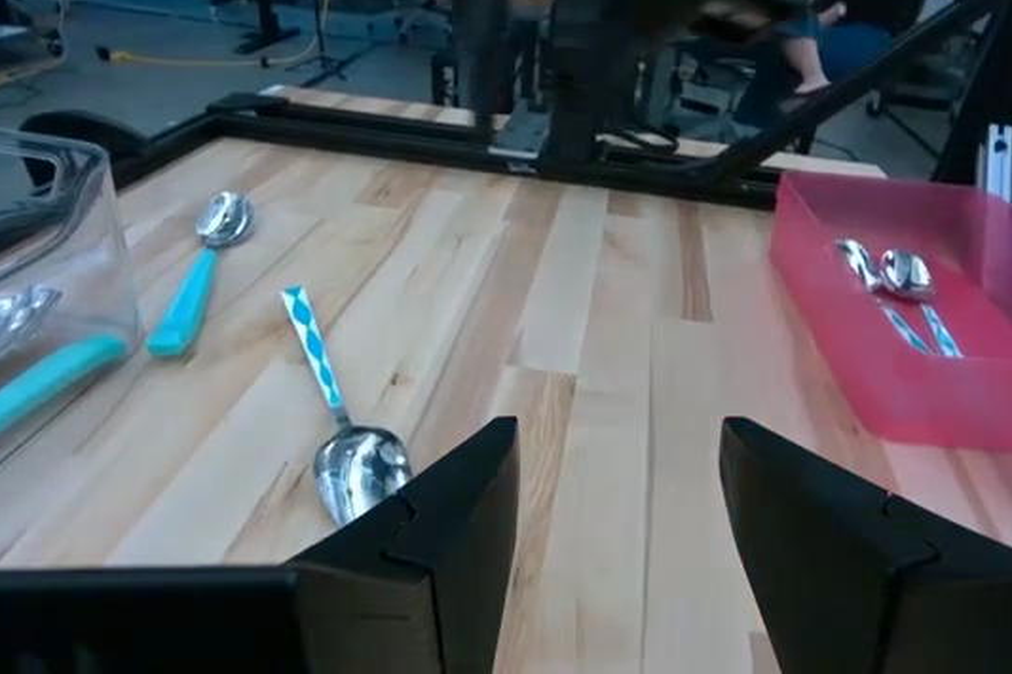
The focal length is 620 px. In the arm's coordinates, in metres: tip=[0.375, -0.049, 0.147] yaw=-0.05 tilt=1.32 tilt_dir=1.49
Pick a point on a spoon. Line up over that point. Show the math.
Spoon: pixel (226, 217)
Spot straight below the gripper: below the image
Offset right in the image ≈ -0.250 m
Offset up in the image ≈ 0.346 m
Image right, in the arm's axes = (cos(yaw), sin(yaw)) = (cos(-0.05), sin(-0.05)) = (0.999, -0.050)
Image up, in the arm's axes = (-sin(yaw), cos(yaw)) = (0.050, 0.999)
Move = offset right × image right + offset up × image up = -0.250 × (0.999, -0.050) + 0.346 × (0.050, 0.999) = (-0.232, 0.358) m
Goal = tip + move = (0.375, -0.049) + (-0.232, 0.358) = (0.143, 0.309) m
Distance to move = √((-0.232)² + 0.358²) = 0.427 m
Already lined up (within 0.02 m)? 0.427 ≥ 0.02, so no
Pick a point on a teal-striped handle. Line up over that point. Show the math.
Teal-striped handle: pixel (88, 354)
Spot straight below the gripper: below the image
Offset right in the image ≈ -0.247 m
Offset up in the image ≈ 0.179 m
Image right, in the arm's axes = (cos(yaw), sin(yaw)) = (cos(-0.05), sin(-0.05)) = (0.999, -0.050)
Image up, in the arm's axes = (-sin(yaw), cos(yaw)) = (0.050, 0.999)
Move = offset right × image right + offset up × image up = -0.247 × (0.999, -0.050) + 0.179 × (0.050, 0.999) = (-0.238, 0.191) m
Goal = tip + move = (0.375, -0.049) + (-0.238, 0.191) = (0.137, 0.142) m
Distance to move = √((-0.238)² + 0.191²) = 0.305 m
Already lined up (within 0.02 m)? 0.305 ≥ 0.02, so no
